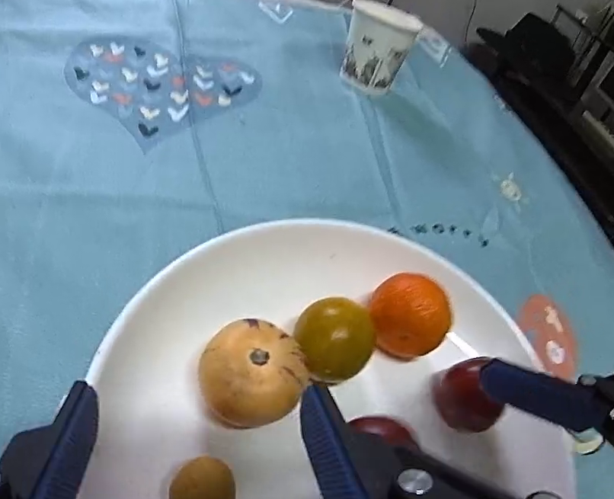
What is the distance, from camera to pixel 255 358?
0.183 m

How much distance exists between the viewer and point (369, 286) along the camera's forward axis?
260mm

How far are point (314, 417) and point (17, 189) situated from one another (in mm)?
223

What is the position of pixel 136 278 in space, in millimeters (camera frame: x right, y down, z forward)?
(-87, 15, 228)

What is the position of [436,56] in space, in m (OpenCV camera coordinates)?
(0.185, -0.256, 0.581)

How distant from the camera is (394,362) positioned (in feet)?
0.814

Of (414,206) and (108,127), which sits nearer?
(108,127)

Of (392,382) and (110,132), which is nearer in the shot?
(392,382)

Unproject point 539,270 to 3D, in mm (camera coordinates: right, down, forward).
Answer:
(199, 15, 361)

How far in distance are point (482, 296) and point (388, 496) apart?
0.684 feet

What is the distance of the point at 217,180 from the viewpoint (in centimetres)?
29.6

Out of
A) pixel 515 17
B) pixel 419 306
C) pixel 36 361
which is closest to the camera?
pixel 36 361

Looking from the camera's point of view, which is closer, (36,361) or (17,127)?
(36,361)

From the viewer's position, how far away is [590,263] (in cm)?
39.1

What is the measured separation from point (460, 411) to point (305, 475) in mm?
86

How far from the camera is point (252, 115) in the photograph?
1.175 ft

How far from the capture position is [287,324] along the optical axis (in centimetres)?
23.3

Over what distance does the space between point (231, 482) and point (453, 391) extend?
0.122 m

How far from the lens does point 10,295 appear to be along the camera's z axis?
0.633ft

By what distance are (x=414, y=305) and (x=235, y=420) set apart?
0.335 ft

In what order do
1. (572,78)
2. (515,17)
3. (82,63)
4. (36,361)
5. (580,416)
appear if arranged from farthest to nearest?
(515,17) > (572,78) > (82,63) > (36,361) > (580,416)

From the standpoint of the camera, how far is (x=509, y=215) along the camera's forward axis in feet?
1.287

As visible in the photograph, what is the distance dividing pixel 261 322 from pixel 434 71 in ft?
1.549
